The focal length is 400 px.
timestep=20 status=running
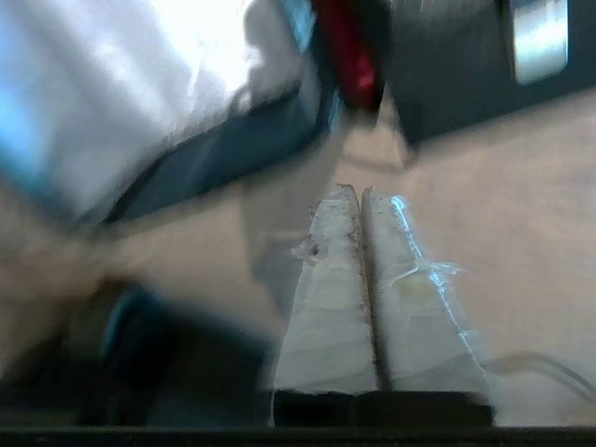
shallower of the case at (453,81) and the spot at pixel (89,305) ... the case at (453,81)
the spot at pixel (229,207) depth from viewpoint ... 43.7 centimeters
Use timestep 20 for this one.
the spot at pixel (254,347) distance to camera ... 58.9 centimeters
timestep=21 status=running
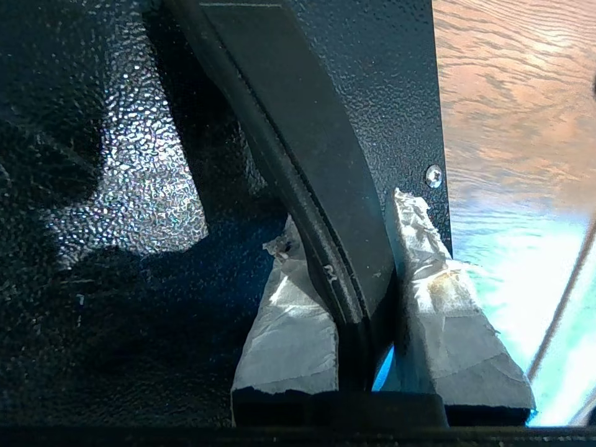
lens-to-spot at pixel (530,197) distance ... 51.5 centimeters
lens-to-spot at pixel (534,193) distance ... 51.5 centimeters
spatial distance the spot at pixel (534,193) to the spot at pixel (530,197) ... 0.9 centimeters
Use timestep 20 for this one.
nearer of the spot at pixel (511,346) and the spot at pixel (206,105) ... the spot at pixel (206,105)
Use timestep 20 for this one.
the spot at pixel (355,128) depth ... 36.6 centimeters
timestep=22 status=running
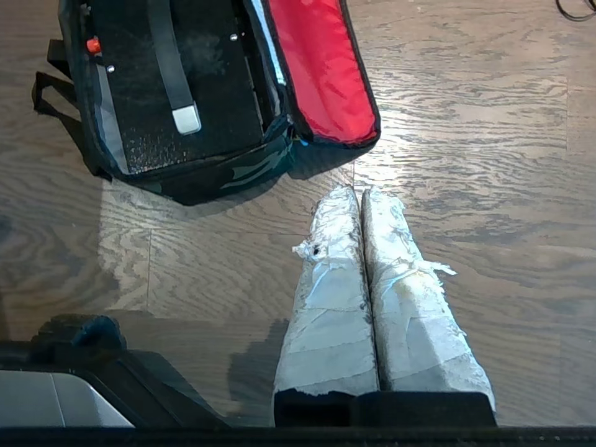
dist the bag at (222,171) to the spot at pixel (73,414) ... 27.5 centimeters
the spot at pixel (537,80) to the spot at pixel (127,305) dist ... 67.9 centimeters
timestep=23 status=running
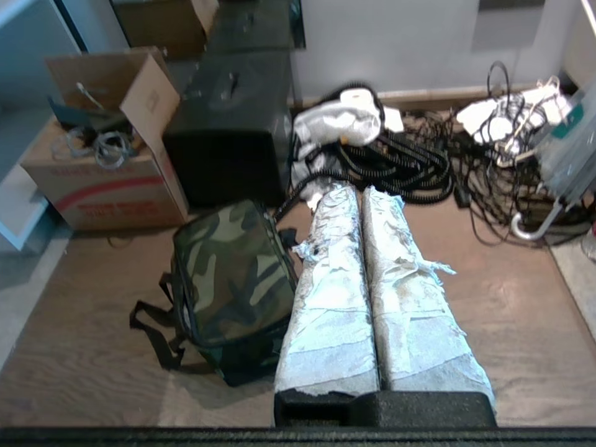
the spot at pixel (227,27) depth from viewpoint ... 120.6 centimeters
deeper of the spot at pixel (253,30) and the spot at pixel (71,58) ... the spot at pixel (253,30)
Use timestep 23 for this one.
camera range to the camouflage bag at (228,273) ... 71.8 centimeters
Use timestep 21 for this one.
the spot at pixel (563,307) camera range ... 64.4 centimeters
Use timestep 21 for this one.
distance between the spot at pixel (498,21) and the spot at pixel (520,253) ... 31.0 centimeters
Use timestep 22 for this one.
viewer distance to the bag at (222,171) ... 47.4 centimeters
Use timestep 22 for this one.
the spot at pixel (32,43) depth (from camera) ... 61.9 centimeters
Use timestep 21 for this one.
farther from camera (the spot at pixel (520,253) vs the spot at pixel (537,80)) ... the spot at pixel (520,253)
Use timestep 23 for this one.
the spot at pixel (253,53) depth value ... 108.9 centimeters
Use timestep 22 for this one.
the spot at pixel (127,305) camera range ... 59.2 centimeters
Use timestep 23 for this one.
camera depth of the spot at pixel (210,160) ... 92.6 centimeters
